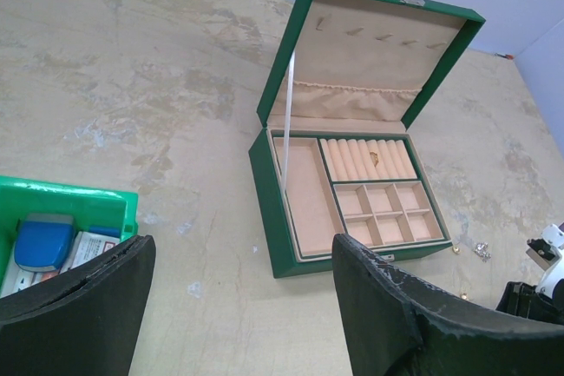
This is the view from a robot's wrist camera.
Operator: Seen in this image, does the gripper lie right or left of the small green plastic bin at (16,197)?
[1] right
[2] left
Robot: [1] right
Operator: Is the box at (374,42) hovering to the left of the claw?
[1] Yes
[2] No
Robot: [2] No
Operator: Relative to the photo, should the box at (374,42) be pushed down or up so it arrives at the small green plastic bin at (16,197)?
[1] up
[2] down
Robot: [2] down
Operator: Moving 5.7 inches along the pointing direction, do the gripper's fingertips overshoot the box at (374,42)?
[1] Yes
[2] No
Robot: [2] No
